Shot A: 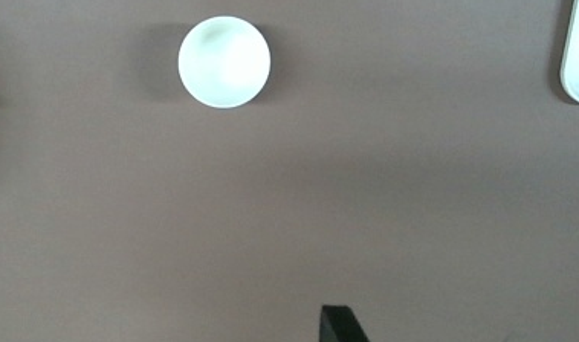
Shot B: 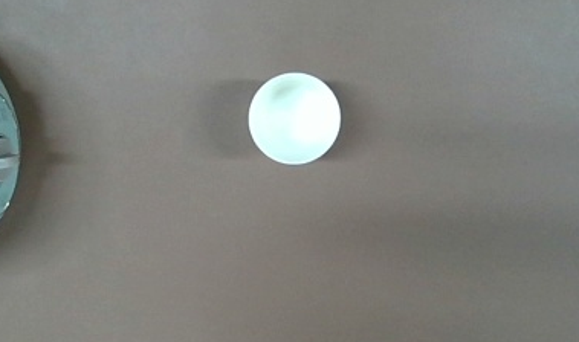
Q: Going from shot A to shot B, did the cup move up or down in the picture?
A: down
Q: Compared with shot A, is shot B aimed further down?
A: no
